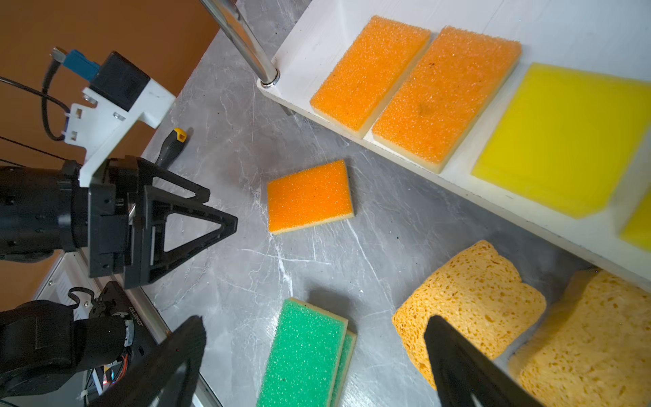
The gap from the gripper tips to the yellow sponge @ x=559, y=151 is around 7.3 inches.
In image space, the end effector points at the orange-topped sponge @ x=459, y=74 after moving up.
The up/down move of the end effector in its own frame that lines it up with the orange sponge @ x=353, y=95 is 2.7 inches up.
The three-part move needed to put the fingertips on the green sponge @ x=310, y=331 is 0.2 inches left, 4.9 inches down and 3.3 inches forward.
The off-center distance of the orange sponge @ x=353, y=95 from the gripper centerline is 1.6 inches right.
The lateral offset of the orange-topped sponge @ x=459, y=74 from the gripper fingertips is 4.9 inches right.
